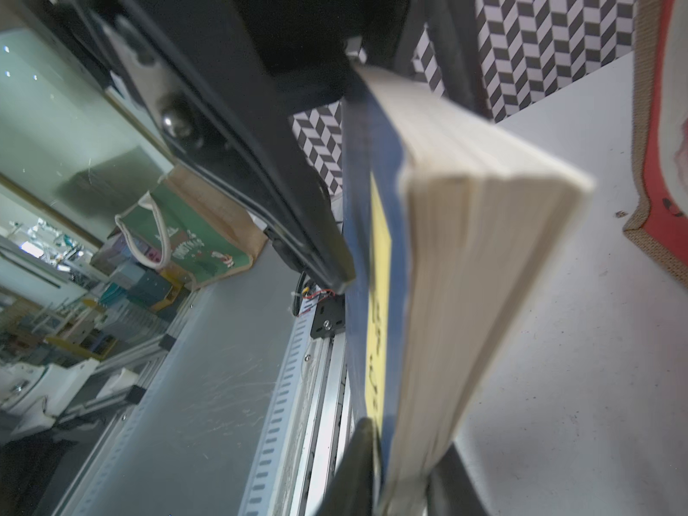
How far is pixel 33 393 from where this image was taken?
0.71 metres

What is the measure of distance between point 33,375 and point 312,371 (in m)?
0.78

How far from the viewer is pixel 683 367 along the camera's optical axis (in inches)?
7.18

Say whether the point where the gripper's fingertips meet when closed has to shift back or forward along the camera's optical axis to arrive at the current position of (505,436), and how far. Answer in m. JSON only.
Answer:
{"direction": "forward", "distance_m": 0.122}

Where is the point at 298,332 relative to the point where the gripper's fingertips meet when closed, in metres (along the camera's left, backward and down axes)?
(0.076, -0.345, 0.052)

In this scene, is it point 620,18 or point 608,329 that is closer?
point 608,329

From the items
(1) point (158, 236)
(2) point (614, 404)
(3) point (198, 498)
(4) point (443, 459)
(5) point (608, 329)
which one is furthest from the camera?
(1) point (158, 236)

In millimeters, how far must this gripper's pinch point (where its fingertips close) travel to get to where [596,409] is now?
211

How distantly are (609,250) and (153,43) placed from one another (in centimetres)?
36.6

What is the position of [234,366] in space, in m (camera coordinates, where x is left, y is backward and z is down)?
(0.171, -0.476, 0.162)

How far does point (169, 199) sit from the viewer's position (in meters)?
0.62

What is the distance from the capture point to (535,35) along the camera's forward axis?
471 millimetres

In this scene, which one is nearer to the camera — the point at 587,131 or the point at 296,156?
the point at 296,156

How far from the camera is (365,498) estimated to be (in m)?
0.06

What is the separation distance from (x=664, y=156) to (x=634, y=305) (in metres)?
0.12

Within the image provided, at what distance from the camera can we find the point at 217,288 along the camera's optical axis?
713 millimetres

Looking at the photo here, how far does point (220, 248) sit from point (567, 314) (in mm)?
651

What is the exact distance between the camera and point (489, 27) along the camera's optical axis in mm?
470

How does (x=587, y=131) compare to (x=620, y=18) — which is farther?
(x=620, y=18)

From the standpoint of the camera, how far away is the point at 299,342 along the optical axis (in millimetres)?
421

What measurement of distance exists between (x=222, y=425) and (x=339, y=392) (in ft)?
0.61

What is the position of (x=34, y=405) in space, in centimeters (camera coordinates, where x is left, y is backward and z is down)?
(68.1, -70.3, 30.5)

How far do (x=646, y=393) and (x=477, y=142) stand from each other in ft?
0.85

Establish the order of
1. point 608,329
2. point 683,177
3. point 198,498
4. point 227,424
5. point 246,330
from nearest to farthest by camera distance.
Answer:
point 683,177 → point 608,329 → point 198,498 → point 227,424 → point 246,330

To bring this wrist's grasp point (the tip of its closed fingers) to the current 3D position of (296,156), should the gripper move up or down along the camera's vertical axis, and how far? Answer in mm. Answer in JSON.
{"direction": "up", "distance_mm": 79}

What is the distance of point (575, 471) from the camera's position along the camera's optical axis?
18.1cm

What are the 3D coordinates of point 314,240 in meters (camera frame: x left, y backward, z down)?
(0.008, -0.089, -0.005)
